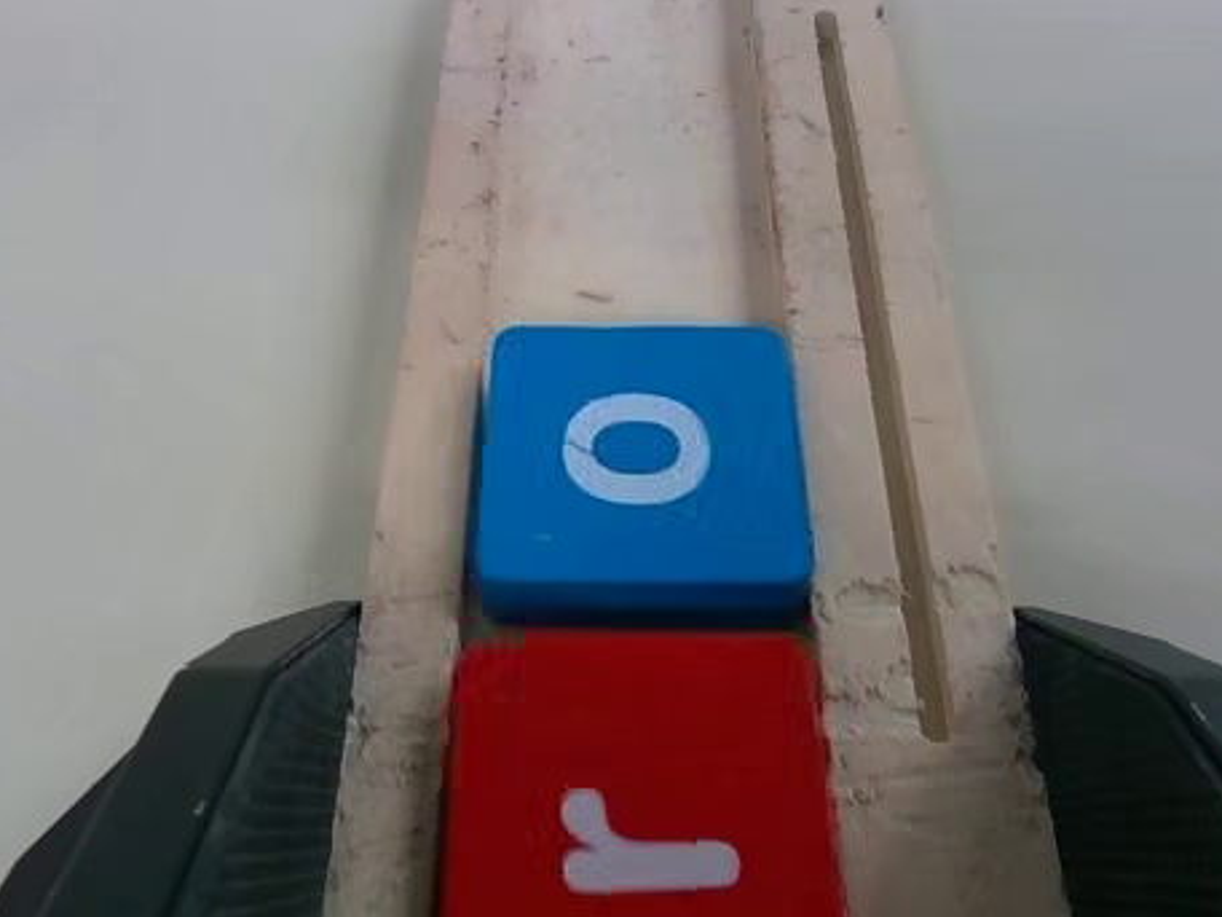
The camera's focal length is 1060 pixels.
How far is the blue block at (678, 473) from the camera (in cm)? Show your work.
Real size: about 3.1 cm
Edges: (481, 473), (802, 473)
Size in pixels = 802 - 481 = 321 px
Depth = focal length * real size / size in pixels = 1060 * 3.1 / 321 = 10.2 cm
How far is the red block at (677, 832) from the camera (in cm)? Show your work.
Real size: about 3.1 cm
Edges: (446, 832), (834, 832)
Size in pixels = 834 - 446 = 388 px
Depth = focal length * real size / size in pixels = 1060 * 3.1 / 388 = 8.5 cm
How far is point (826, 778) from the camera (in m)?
0.088
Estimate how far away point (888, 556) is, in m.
0.103
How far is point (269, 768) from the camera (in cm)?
7.1
